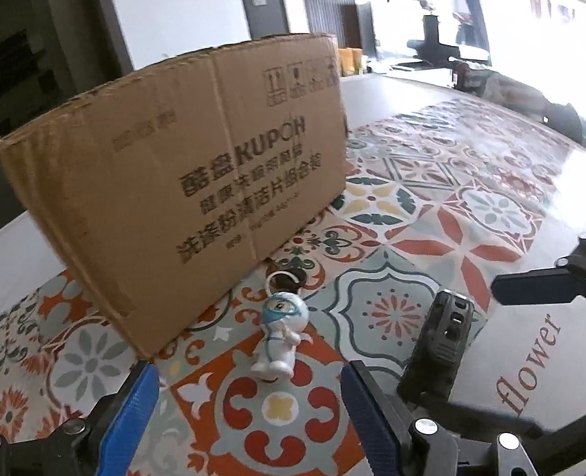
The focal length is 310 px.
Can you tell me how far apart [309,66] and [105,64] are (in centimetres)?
149.7

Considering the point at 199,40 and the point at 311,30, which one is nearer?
the point at 199,40

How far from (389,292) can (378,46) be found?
11.423ft

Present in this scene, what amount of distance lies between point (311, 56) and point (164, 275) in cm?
17.3

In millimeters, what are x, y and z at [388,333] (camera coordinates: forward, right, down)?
(178, 60, 56)

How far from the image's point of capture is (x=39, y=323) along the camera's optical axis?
205 mm

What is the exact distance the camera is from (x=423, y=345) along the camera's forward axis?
0.15 m

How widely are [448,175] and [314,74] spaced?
0.680ft

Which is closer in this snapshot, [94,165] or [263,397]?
[94,165]

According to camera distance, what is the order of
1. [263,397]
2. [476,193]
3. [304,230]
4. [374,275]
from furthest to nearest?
[476,193], [304,230], [374,275], [263,397]

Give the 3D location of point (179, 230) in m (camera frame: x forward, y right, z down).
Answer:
(0.157, -0.059, -0.005)

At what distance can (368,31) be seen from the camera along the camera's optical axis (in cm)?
264.7

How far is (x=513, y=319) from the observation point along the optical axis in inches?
6.80

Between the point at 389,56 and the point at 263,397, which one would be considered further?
the point at 389,56

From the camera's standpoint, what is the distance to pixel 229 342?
18.2 centimetres

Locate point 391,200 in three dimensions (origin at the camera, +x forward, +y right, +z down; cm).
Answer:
(28.8, 9.5, -3.8)

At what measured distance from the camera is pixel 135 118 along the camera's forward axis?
0.379 feet

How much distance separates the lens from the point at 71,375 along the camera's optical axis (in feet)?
0.54

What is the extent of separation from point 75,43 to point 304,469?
169.6 cm

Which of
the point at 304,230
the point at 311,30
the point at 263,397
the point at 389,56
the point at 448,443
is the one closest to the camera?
the point at 448,443

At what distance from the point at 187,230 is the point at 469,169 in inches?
13.22

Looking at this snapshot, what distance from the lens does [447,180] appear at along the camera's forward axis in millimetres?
313

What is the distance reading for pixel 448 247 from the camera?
0.763 feet
